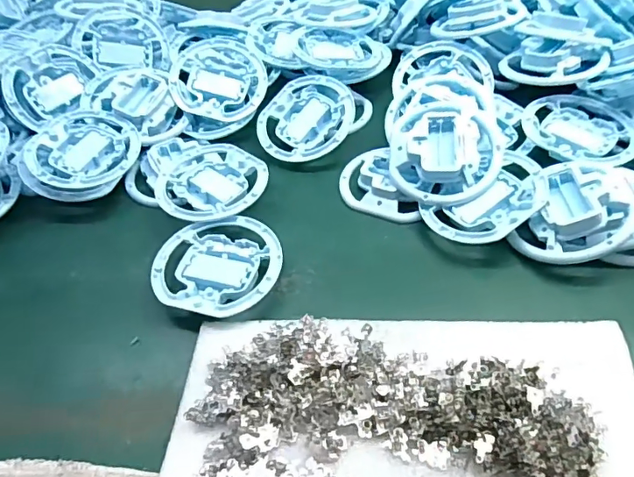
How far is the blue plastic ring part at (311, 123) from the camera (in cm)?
52.3
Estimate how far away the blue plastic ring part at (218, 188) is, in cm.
47.1
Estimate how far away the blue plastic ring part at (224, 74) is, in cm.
55.9
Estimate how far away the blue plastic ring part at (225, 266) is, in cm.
41.1
